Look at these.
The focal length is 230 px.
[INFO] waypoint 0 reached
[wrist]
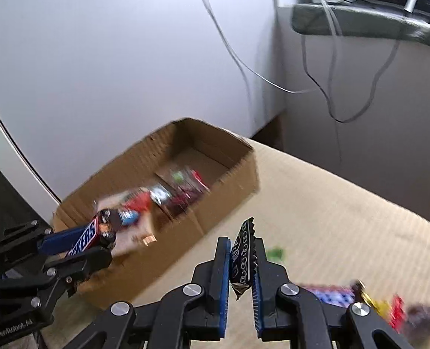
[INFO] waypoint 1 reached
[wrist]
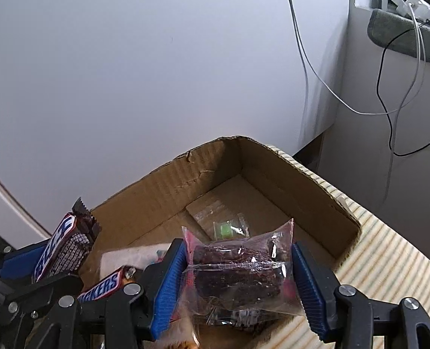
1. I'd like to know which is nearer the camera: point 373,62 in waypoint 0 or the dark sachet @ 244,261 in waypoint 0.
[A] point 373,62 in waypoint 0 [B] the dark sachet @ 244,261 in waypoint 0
[B]
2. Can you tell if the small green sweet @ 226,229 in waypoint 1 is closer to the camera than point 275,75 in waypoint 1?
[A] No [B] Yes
[B]
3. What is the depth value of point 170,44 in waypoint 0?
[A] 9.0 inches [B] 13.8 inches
[B]
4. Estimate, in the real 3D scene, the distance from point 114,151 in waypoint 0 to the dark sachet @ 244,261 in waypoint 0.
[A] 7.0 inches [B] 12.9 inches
[B]
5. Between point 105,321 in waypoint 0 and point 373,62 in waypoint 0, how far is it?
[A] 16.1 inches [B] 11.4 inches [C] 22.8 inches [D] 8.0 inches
[C]
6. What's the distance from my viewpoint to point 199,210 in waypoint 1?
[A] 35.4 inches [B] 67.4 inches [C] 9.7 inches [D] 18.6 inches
[C]
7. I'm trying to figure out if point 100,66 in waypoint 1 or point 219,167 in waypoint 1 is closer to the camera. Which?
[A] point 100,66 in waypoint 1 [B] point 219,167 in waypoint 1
[A]
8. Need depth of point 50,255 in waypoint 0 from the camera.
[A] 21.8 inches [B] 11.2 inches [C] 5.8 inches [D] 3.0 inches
[C]
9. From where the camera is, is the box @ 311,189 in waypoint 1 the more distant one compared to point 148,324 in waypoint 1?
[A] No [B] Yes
[B]
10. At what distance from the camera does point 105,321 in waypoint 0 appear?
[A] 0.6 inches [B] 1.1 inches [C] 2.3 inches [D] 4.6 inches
[C]
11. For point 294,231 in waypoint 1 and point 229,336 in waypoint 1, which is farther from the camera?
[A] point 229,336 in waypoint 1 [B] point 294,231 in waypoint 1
[B]
